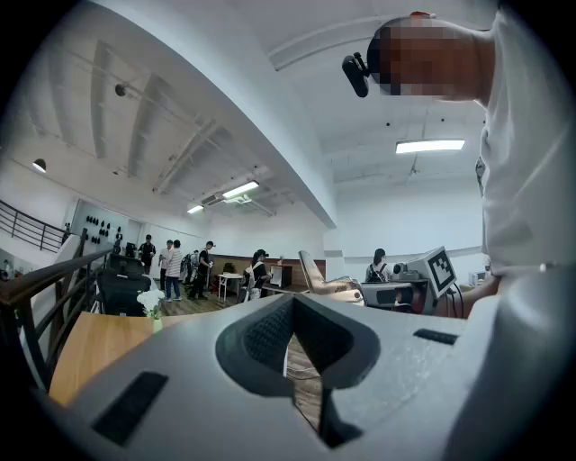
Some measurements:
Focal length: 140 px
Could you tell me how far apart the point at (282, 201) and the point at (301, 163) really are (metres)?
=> 2.730 metres
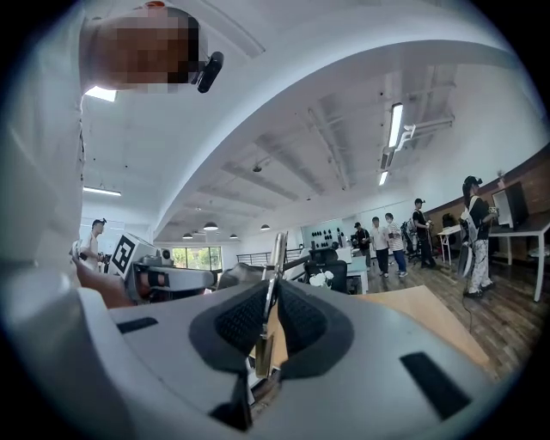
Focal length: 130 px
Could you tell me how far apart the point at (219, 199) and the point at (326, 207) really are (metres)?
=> 4.904 metres
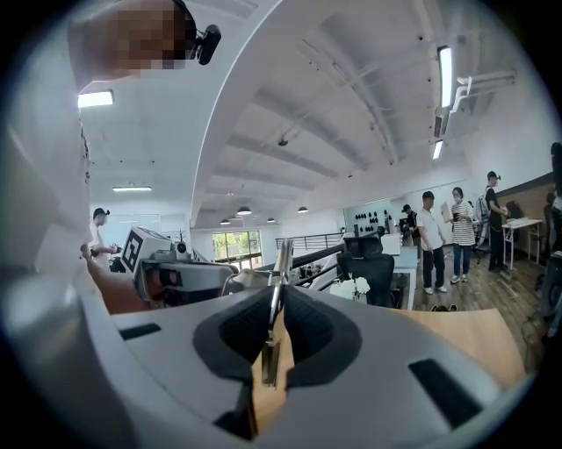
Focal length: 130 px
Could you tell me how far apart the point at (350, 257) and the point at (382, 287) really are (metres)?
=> 0.361 metres
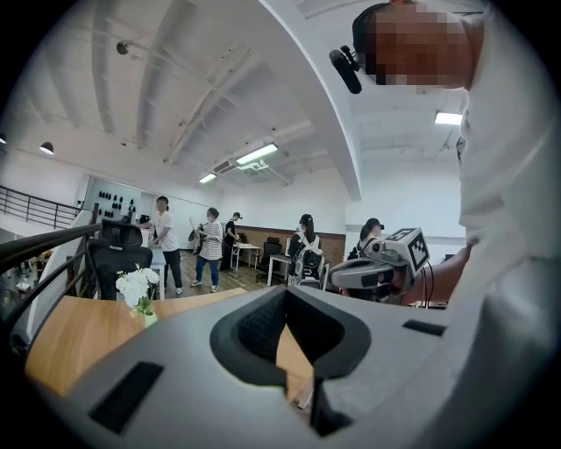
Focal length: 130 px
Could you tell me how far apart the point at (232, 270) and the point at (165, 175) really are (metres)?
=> 4.435 metres
